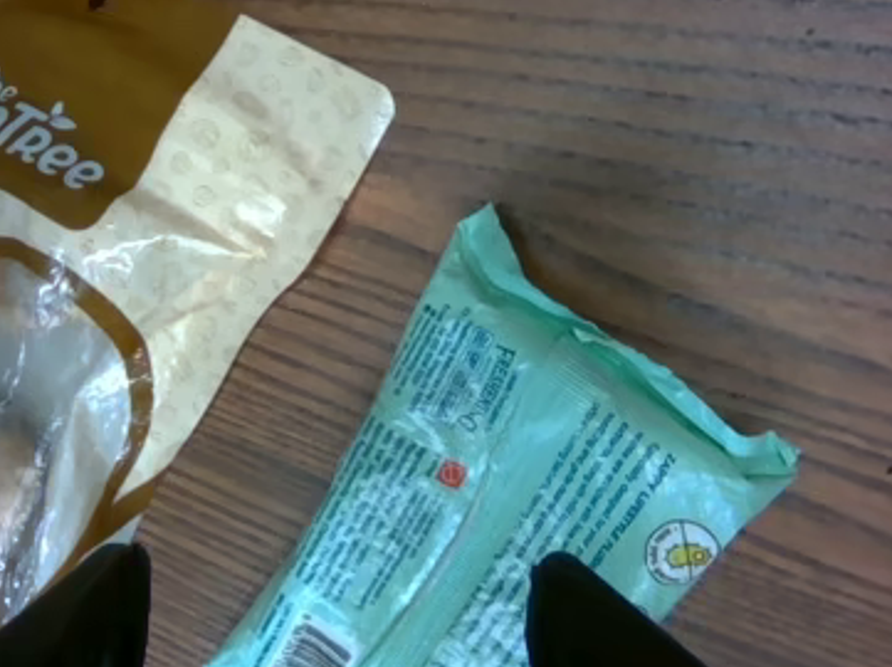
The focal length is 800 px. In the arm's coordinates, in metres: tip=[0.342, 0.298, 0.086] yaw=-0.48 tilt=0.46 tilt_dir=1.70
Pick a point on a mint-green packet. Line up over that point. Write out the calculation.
Mint-green packet: at (539, 448)
Where the gripper would land: (439, 452)
Gap right in the image: about 0.020 m
Gap up in the image: about 0.003 m
Image right, in the arm's axes = (cos(yaw), sin(yaw)) = (cos(-0.48), sin(-0.48)) = (0.887, -0.462)
Image up, in the arm's axes = (-sin(yaw), cos(yaw)) = (0.462, 0.887)
Move = gap right * image right + gap up * image up = 0.020 * (0.887, -0.462) + 0.003 * (0.462, 0.887) = (0.019, -0.007) m
New position = tip + move = (0.342, 0.298) + (0.019, -0.007) = (0.361, 0.291) m
Length of the move = sqrt(0.019^2 + (-0.007)^2) = 0.02025 m
Lined up before the move (within 0.02 m)? 0.02025 >= 0.02, so no
